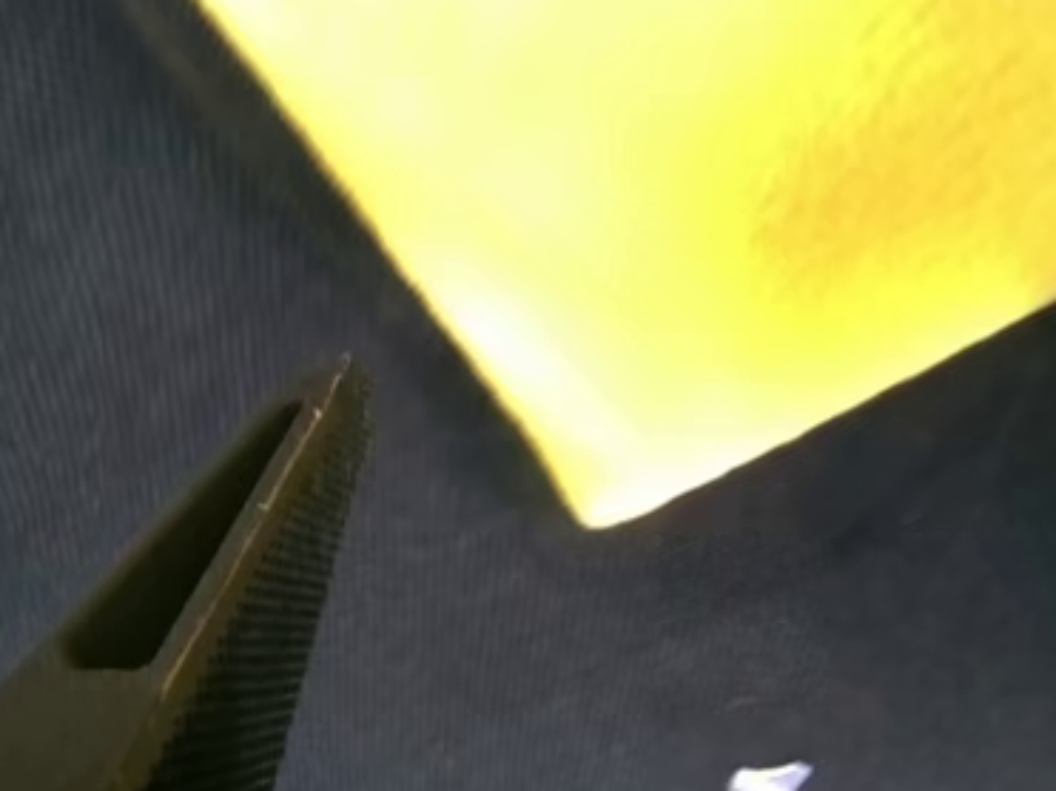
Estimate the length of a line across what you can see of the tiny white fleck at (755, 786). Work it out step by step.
Real size ≈ 1.7 cm
Edges: (727, 790), (806, 781)
Apparent size = √((806 − 727)² + (790 − 781)²) = 80 px
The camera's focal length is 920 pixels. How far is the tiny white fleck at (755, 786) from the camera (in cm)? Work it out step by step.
Depth = focal length × real size / apparent size = 920 × 1.7 / 80 = 19.6 cm
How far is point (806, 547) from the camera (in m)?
0.160
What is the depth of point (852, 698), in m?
0.178
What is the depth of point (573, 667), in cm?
17.7
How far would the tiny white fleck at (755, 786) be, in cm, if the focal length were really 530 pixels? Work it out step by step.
Depth = focal length × real size / apparent size = 530 × 1.7 / 80 = 11.3 cm
